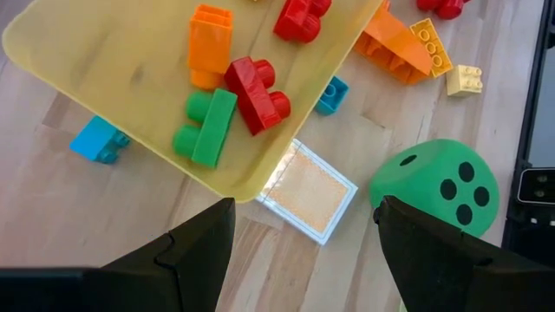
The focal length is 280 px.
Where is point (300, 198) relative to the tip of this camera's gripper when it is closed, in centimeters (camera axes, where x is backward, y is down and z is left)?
(-14.7, 1.7, -0.9)

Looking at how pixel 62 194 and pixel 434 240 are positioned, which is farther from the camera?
pixel 62 194

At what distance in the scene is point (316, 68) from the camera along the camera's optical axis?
29.5 centimetres

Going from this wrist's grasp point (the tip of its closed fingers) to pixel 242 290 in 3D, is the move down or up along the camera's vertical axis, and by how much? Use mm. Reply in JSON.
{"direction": "down", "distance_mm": 100}

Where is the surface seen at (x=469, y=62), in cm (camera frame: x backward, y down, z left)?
(-35.8, -12.4, -24.4)

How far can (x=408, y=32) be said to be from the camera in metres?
0.296

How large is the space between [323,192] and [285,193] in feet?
0.119

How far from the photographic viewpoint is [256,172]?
249mm

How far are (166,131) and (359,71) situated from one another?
21.1cm

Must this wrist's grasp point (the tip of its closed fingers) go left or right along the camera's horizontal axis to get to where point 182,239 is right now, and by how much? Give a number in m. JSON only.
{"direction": "left", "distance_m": 0.035}

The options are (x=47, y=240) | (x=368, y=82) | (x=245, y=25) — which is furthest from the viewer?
(x=368, y=82)

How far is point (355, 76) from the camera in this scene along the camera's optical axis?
0.308 meters

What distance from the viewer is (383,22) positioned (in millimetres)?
288

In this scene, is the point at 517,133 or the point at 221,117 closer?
the point at 221,117

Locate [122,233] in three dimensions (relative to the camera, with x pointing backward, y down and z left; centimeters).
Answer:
(-23.1, 6.2, 13.0)

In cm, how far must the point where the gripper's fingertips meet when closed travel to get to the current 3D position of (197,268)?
5.0

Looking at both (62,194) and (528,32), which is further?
(528,32)

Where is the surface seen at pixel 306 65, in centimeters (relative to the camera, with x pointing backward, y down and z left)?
(-29.2, -9.7, -2.8)

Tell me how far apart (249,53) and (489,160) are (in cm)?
32.0

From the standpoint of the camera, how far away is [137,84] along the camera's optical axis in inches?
9.67

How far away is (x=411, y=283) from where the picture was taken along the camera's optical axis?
0.081 meters

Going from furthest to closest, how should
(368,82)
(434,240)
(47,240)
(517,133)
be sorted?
(517,133)
(368,82)
(47,240)
(434,240)

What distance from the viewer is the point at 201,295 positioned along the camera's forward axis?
0.074 meters

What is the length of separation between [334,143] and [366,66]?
0.324 feet

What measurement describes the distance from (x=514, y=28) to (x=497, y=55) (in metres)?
0.057

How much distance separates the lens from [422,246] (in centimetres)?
7.5

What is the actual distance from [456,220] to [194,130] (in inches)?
8.93
